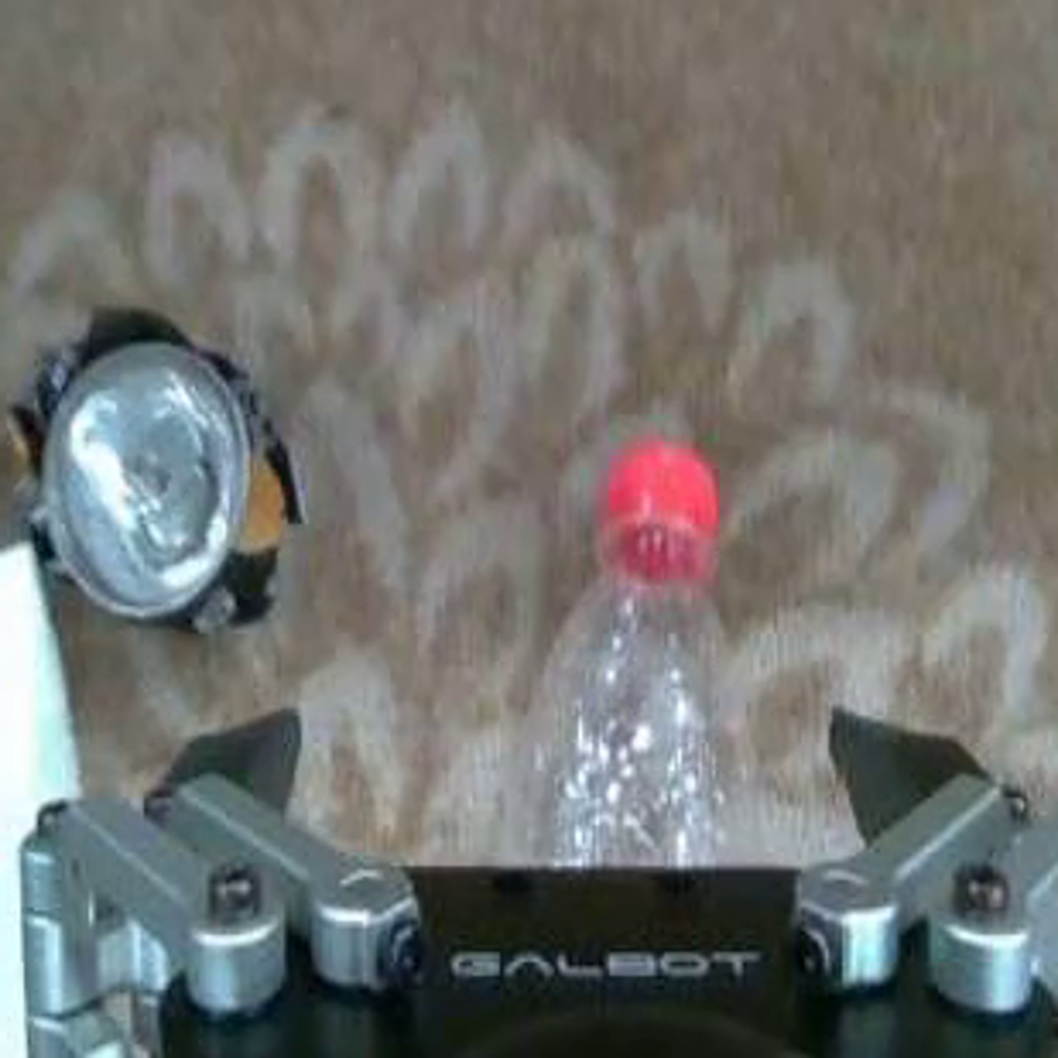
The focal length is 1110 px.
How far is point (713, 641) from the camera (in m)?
0.31
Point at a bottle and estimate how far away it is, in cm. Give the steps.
Location: (655, 614)
Edge pixels: (556, 653), (710, 653)
Size in pixels = 710 − 556 = 154 px
Actual size ≈ 4.1 cm
Distance = focal length × actual size ÷ size in pixels = 1110 × 4.1 ÷ 154 = 29.6 cm
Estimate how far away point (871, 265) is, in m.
0.37
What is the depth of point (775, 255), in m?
0.37
